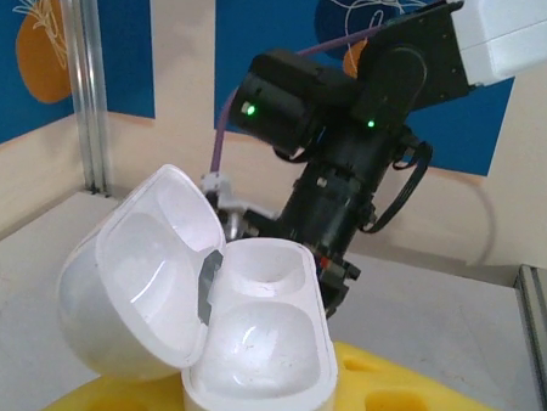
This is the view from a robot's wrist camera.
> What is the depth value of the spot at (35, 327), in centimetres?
~53.2 cm
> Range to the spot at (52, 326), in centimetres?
~53.6 cm
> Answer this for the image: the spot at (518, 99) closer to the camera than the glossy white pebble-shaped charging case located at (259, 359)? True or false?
false
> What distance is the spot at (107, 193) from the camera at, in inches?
~35.0 in
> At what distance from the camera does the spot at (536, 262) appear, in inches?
~27.6 in
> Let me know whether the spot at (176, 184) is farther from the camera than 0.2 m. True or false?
false
